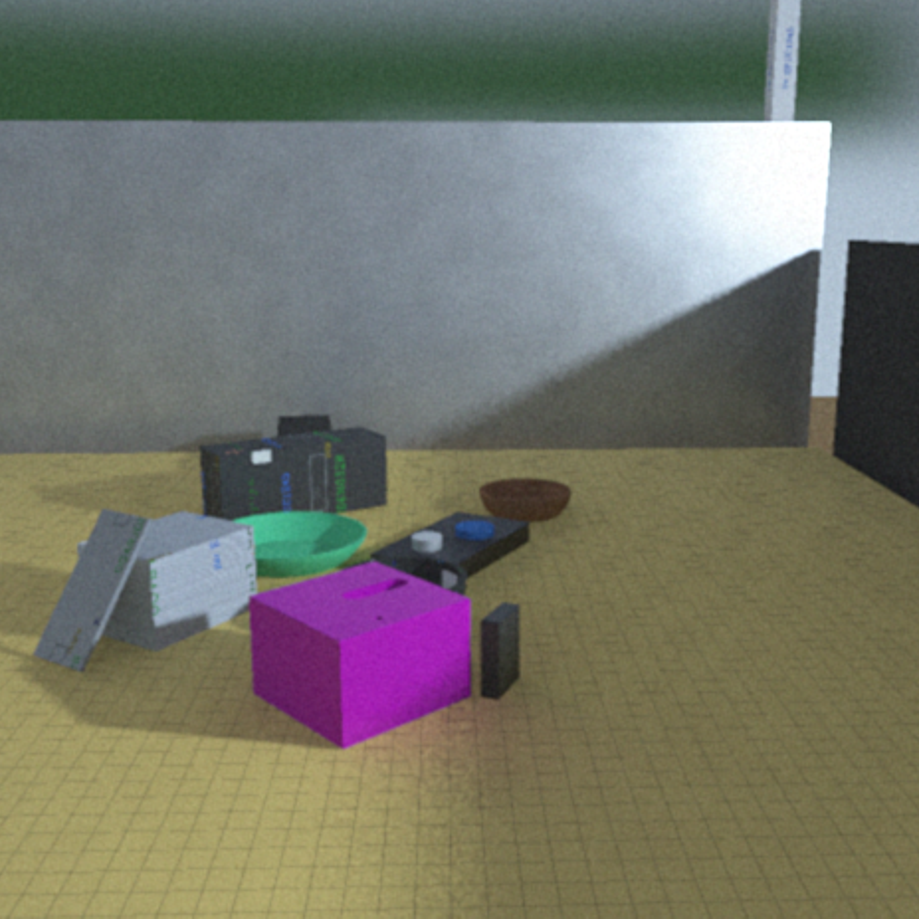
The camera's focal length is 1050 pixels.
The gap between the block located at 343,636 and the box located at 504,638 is 0.6cm.
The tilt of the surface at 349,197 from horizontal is 90°.
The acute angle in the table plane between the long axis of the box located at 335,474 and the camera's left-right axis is 32°.
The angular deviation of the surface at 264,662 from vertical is 0°.
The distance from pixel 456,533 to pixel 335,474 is 18.6cm.
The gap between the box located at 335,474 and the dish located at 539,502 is 9.9cm.
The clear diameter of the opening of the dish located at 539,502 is 9.1cm.
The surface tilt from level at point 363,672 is 90°.
